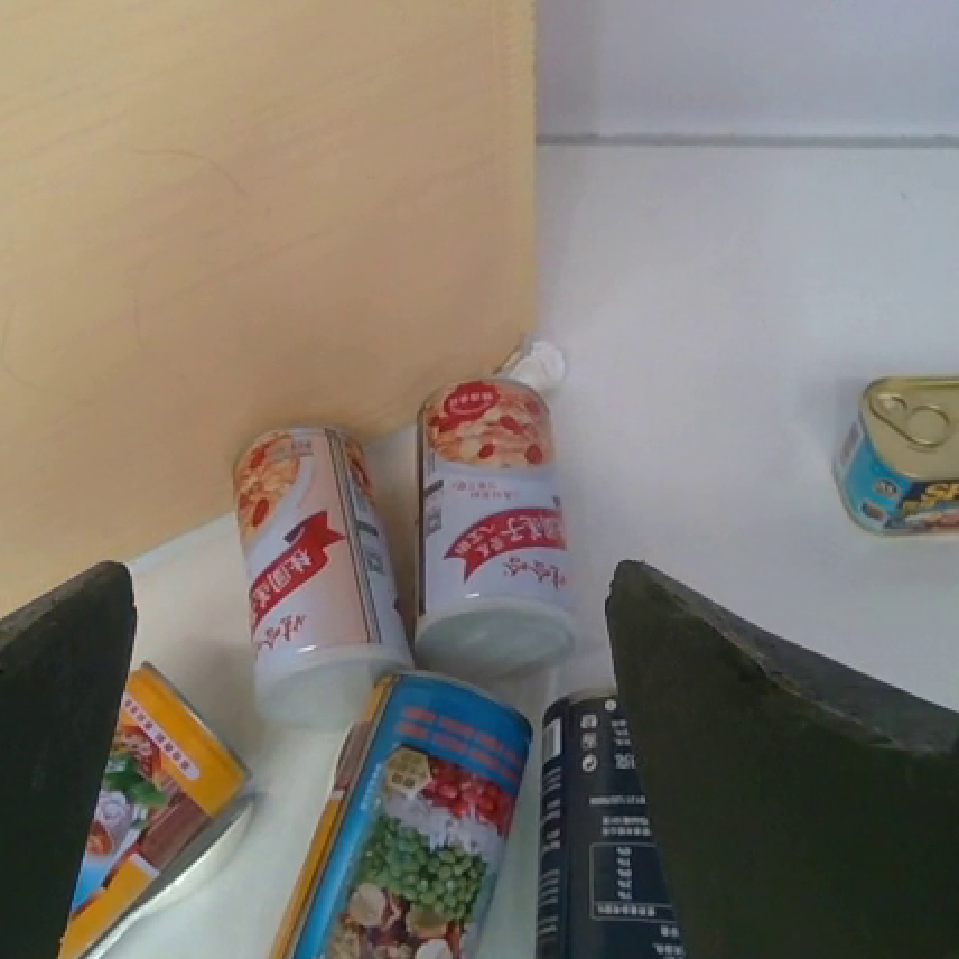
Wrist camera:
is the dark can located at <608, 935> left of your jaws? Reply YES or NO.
NO
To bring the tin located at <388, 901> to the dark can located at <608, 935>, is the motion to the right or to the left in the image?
Right
